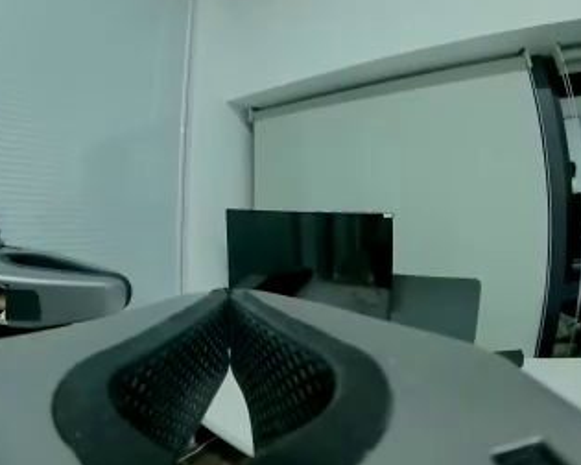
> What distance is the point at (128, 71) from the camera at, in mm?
898
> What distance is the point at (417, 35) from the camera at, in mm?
901
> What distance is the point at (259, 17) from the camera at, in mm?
1224
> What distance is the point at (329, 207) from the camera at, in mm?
1348
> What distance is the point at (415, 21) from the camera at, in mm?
890
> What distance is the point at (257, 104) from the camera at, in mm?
1402
